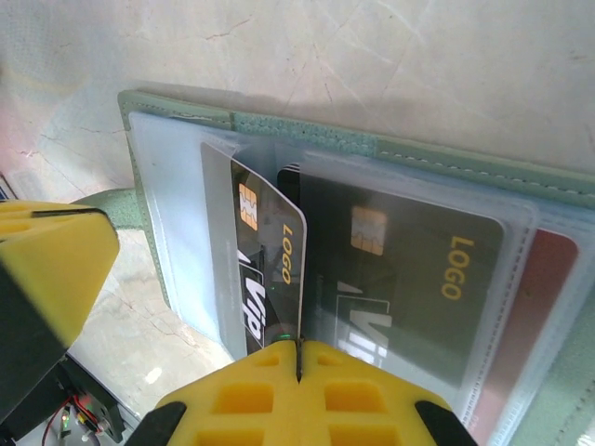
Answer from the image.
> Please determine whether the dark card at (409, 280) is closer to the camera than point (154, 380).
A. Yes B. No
A
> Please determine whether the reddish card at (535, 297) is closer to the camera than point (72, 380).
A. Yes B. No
A
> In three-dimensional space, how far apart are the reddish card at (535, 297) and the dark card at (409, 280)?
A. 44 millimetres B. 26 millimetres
B
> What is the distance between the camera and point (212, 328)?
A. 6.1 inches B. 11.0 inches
A
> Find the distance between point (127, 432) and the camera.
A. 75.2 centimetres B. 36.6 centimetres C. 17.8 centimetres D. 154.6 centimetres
B
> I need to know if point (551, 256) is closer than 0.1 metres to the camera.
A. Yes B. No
A
